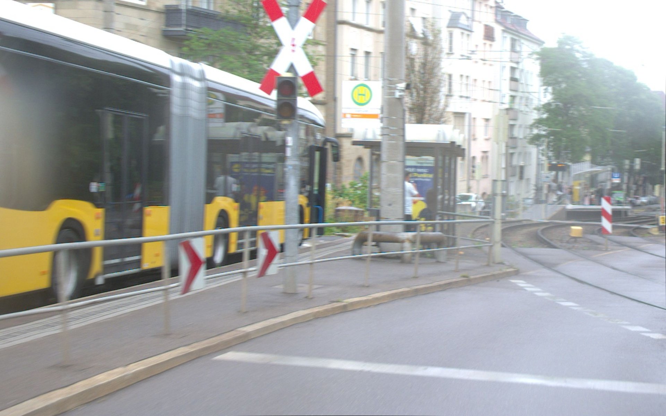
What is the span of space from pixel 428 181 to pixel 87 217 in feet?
51.9

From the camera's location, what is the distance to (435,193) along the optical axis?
28554mm

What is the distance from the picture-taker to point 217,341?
11.1 metres

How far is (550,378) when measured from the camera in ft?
33.2

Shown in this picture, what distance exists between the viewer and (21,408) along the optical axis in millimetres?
7491

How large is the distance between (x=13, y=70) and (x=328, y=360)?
7261 millimetres

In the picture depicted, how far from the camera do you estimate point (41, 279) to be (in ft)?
41.1

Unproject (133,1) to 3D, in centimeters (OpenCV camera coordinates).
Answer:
(-774, -790, 4672)

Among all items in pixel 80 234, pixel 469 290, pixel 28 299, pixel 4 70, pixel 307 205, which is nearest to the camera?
pixel 28 299

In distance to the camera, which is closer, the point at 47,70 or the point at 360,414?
the point at 360,414

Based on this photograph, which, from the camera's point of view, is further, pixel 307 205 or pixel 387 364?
pixel 307 205

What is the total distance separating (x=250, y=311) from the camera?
12.9 metres

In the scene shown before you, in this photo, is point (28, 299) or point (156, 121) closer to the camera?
point (28, 299)

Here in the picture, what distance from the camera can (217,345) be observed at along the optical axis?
432 inches

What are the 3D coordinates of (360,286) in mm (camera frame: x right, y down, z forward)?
(429, 1187, 17156)

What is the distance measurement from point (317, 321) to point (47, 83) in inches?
208

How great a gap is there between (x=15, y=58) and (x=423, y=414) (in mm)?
9367

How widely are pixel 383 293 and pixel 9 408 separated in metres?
9.50

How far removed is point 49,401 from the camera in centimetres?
780

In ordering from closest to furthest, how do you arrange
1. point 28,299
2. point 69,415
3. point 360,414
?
point 69,415
point 360,414
point 28,299

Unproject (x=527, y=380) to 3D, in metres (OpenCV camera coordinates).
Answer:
(1.66, 1.48, 10.06)

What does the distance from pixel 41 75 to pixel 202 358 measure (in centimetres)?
705

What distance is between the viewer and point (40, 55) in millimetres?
15705
